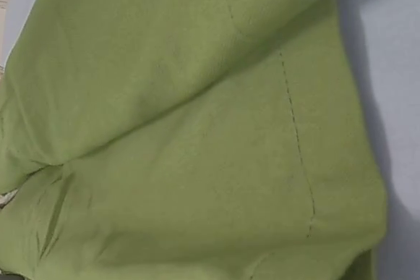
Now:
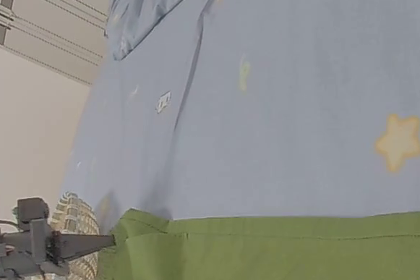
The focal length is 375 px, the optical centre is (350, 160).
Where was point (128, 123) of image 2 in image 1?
out of view
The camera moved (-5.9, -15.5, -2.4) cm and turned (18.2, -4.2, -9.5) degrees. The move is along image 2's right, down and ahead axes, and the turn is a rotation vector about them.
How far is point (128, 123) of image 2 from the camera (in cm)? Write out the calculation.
Same point in image 1: out of view, so can't triangulate
Depth: about 63.8 cm
